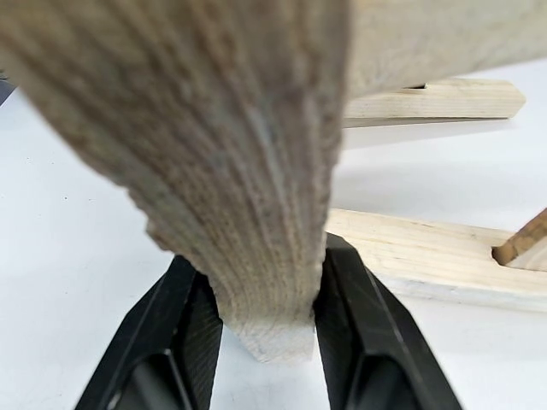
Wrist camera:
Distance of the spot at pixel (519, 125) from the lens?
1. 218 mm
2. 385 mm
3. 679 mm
1. 218 mm
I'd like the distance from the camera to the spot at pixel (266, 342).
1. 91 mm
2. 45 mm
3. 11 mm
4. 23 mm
1. 91 mm
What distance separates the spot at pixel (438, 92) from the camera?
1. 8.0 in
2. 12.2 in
1. 8.0 in
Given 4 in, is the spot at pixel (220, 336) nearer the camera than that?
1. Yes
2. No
1. Yes
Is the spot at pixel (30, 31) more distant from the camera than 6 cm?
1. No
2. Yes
1. No
